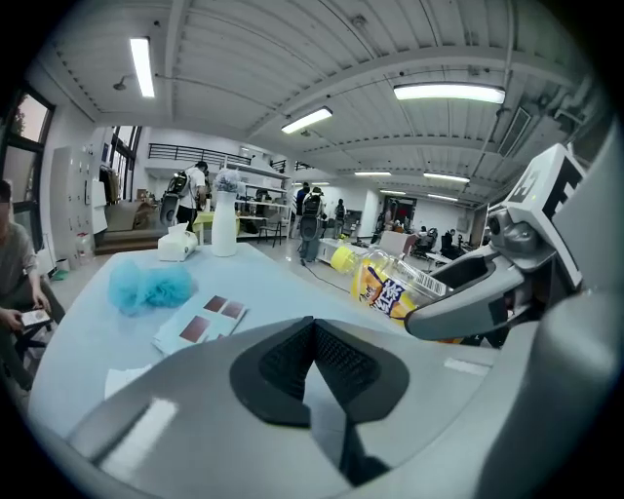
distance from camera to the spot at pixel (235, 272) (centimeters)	42
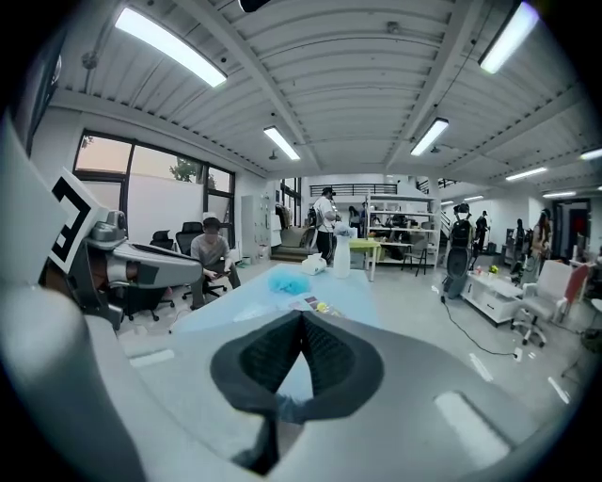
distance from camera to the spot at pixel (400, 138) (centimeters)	211
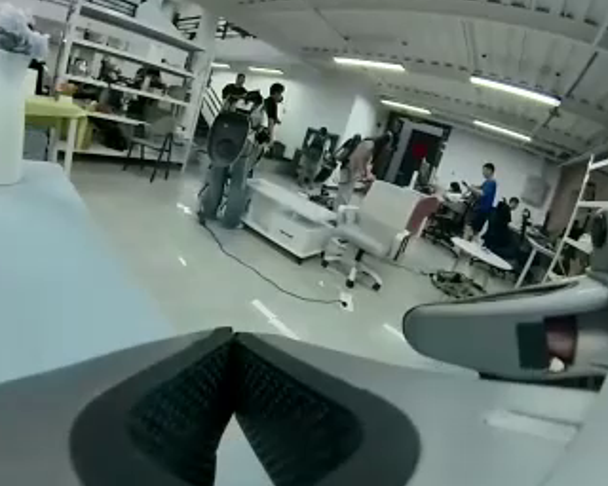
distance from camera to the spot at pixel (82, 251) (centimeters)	31
